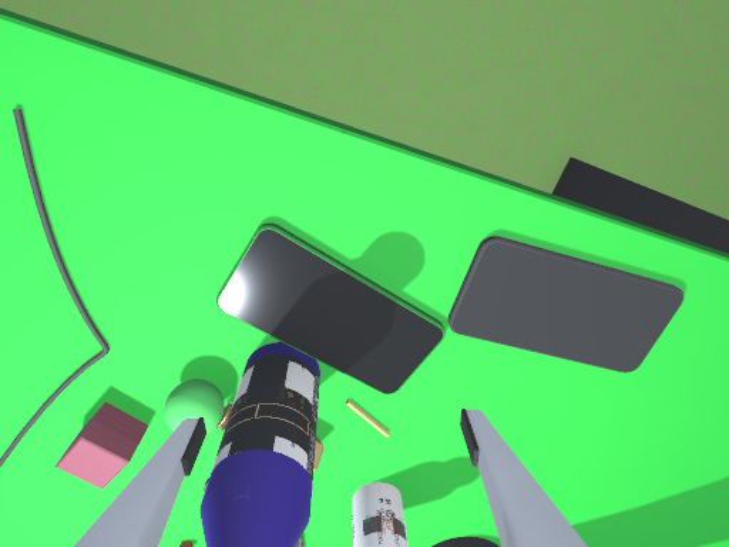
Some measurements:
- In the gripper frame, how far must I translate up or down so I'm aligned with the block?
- down 4.4 inches
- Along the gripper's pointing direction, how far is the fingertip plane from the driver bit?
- approx. 5.3 inches
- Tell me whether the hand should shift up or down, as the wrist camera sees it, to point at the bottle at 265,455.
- down
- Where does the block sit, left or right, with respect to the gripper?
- left
